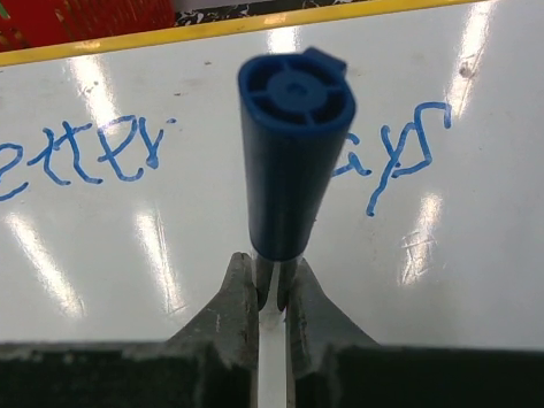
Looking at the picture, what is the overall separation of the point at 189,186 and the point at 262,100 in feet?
0.497

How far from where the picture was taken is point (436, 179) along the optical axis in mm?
182

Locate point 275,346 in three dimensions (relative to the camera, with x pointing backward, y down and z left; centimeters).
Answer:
(-19.7, 6.3, -0.2)

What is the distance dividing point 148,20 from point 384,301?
18.16 inches

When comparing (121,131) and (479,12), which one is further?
(121,131)

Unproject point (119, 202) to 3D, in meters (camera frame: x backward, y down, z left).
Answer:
(-0.201, 0.000, 0.068)

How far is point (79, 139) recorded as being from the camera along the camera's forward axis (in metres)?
0.203

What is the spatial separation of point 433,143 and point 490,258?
0.171ft

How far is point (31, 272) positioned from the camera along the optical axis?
20.5 centimetres

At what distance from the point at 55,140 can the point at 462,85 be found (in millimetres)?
177

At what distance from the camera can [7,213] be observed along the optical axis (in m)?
0.208

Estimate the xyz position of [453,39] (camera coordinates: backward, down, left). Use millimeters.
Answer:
(-179, -66, -73)

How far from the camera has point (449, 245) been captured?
18.2 cm

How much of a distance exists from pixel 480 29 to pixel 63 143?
183 millimetres

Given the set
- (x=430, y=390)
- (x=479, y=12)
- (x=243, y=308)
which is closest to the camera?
(x=430, y=390)

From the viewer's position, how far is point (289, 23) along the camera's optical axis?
0.188 metres

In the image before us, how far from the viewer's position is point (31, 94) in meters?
0.204

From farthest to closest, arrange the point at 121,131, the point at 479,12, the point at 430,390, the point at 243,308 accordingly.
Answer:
the point at 121,131, the point at 479,12, the point at 243,308, the point at 430,390

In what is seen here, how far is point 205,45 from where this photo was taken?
19.2 cm

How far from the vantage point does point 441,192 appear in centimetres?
18.2

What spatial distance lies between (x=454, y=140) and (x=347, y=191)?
4.7 cm

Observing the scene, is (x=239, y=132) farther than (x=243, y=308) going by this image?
Yes
